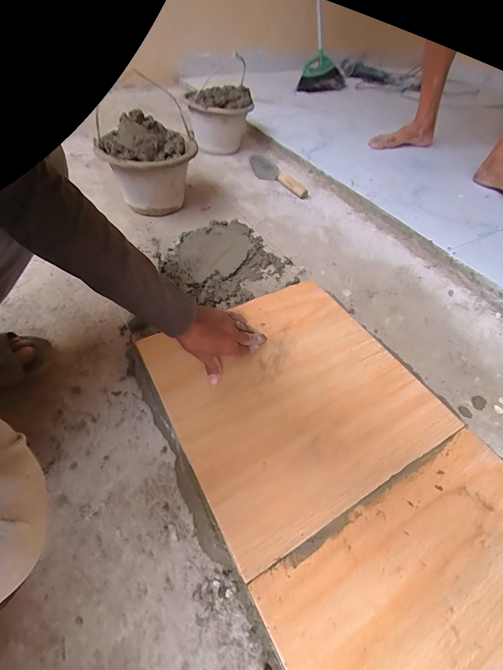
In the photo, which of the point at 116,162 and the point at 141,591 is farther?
the point at 116,162

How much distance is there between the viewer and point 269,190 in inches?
43.80

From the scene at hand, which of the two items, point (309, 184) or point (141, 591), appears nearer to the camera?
point (141, 591)

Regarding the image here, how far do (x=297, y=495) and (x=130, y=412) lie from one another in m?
0.28

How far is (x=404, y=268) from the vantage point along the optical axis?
833 millimetres

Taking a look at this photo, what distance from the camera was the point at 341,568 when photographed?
0.38m

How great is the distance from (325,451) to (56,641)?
377 mm

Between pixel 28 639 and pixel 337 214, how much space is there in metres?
1.08

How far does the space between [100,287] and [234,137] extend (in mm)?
1102

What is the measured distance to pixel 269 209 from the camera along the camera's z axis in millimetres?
1036

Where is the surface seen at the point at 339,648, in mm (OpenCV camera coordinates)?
(92, 327, 339)

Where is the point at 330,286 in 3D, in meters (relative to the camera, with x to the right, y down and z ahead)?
(0.189, -0.117, 0.779)

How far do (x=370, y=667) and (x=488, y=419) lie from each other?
1.379 ft

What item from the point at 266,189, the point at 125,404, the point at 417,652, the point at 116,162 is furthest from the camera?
the point at 266,189

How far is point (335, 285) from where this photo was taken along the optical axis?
779 mm

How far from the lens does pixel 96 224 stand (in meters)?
0.37

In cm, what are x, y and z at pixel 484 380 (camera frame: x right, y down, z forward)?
(44.4, 8.7, 62.0)

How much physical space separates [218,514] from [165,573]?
9.0 cm

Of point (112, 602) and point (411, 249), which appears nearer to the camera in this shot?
point (112, 602)

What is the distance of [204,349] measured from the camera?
482 millimetres

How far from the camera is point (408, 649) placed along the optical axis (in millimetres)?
341

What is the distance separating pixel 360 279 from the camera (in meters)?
0.80

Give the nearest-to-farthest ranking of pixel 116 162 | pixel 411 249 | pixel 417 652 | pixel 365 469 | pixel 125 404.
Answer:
1. pixel 417 652
2. pixel 365 469
3. pixel 125 404
4. pixel 116 162
5. pixel 411 249
